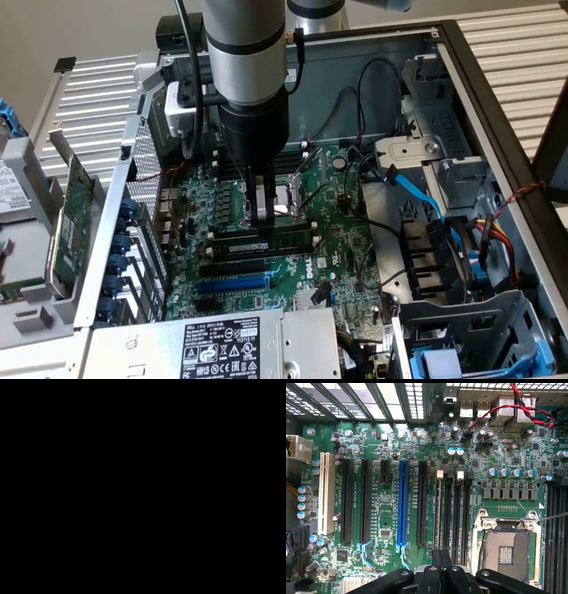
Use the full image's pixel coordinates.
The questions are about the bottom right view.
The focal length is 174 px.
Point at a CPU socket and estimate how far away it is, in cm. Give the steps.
Position in the image: (508, 548)
Edge pixels: (472, 545), (540, 548)
Size in the image = sqrt((540 - 472)**2 + (548 - 545)**2) = 68 px
Physical size ~ 7.7 cm
Distance from the camera = focal length * physical size / size in the image = 174 * 7.7 / 68 = 19.7 cm
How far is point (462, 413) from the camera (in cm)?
17.7
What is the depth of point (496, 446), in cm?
19.3
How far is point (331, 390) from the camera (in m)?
0.134
